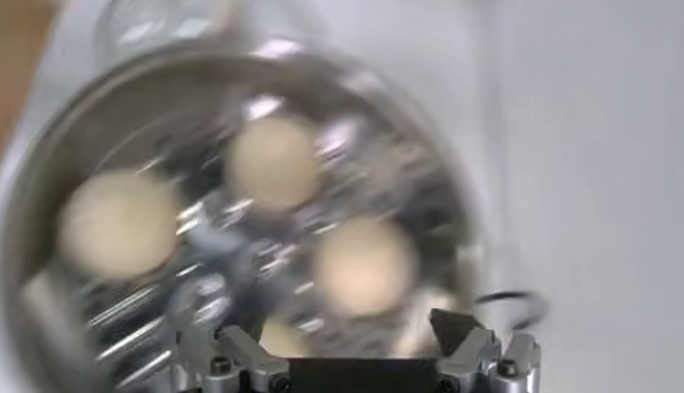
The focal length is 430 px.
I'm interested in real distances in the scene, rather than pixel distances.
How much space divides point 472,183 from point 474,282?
1.089 feet

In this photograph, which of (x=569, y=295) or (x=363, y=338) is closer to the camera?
(x=363, y=338)

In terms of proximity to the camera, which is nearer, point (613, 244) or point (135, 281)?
point (135, 281)

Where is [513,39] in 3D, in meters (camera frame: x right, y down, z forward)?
(0.277, -0.253, 0.715)

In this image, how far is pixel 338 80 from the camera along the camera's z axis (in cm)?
34.3

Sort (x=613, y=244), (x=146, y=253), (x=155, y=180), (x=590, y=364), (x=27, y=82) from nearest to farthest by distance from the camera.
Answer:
(x=146, y=253), (x=155, y=180), (x=590, y=364), (x=613, y=244), (x=27, y=82)

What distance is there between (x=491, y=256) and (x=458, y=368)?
433mm

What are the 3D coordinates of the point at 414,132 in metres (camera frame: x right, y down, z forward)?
(0.053, -0.046, 0.321)

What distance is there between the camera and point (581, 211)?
626 mm

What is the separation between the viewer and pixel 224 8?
514 millimetres

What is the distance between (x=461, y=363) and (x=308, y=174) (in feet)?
0.77

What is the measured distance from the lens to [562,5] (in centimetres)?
79.2

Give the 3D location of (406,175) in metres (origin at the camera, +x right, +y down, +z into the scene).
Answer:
(0.050, -0.016, 0.336)

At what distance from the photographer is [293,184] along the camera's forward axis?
35.7cm

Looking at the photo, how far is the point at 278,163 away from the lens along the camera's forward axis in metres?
0.36

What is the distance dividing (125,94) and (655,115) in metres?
0.82

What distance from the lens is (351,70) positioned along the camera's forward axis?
0.33 m

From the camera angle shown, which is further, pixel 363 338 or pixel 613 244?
pixel 613 244

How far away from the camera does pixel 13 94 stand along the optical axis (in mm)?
1230

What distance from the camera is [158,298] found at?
0.978ft

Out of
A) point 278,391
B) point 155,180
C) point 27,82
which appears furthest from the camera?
point 27,82

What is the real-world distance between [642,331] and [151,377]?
1.984ft

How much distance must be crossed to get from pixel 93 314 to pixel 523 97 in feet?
2.07
